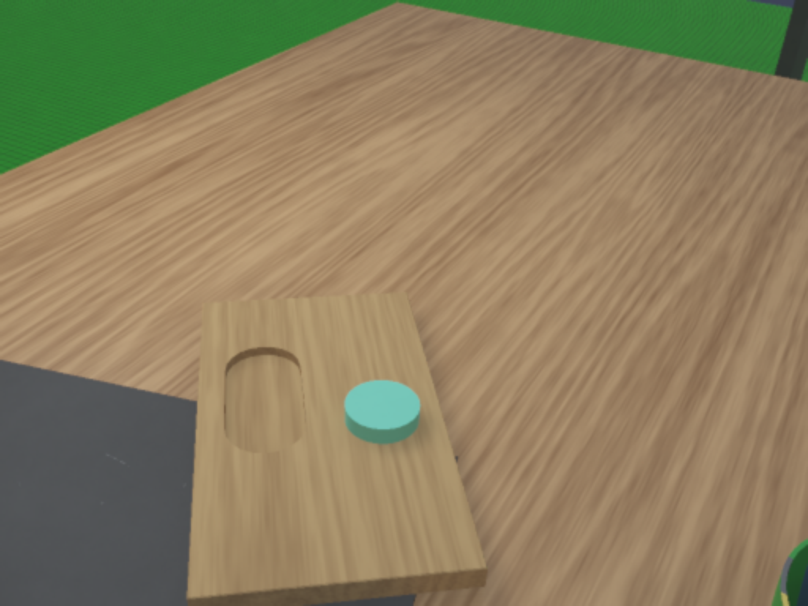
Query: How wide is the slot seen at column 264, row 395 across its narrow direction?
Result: 4 cm.
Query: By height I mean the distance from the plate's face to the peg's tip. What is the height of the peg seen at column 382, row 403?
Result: 1 cm.
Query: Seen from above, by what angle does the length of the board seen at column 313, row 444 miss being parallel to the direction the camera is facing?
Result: 11°.
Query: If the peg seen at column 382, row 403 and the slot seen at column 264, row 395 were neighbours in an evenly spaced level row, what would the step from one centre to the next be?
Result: 6 cm.
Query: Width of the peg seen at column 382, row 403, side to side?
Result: 4 cm.
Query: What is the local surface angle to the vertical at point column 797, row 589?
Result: 5°.
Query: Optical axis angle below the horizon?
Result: 34°.
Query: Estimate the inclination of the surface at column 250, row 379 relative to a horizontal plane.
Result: 0°.
